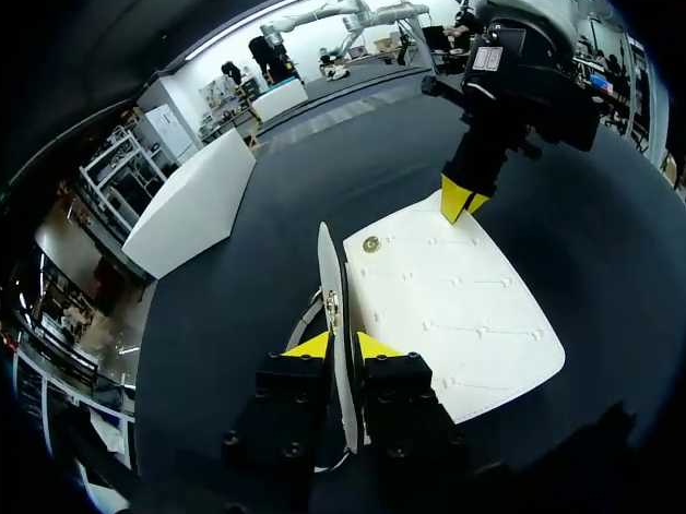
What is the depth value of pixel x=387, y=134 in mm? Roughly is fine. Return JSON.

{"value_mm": 469}

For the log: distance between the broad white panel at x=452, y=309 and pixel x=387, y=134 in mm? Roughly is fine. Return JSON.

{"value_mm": 448}

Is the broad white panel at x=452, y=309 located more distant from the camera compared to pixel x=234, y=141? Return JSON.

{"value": false}

